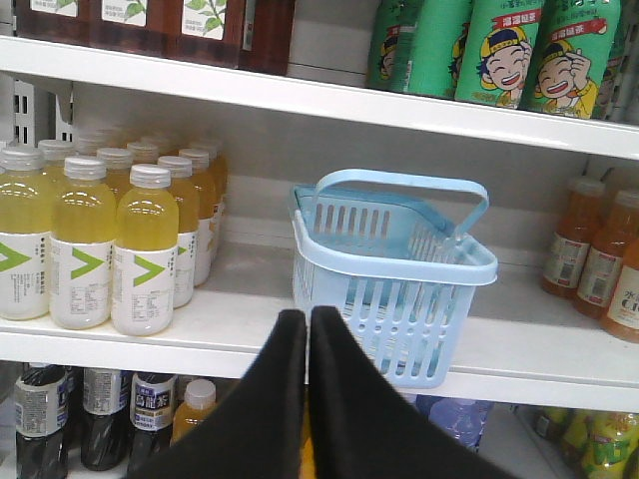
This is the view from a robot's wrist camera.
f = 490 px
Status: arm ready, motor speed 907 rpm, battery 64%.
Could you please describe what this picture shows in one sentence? A light blue basket sits on a white shelf among bottles of various colours, with a dark gripper reaching in from the bottom of the view.
Depth estimate for the basket seen at (399, 319), please. The depth is 0.484 m.
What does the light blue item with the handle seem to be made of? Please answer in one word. Plastic
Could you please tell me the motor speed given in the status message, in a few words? 907 rpm
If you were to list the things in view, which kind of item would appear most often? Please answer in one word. Bottles
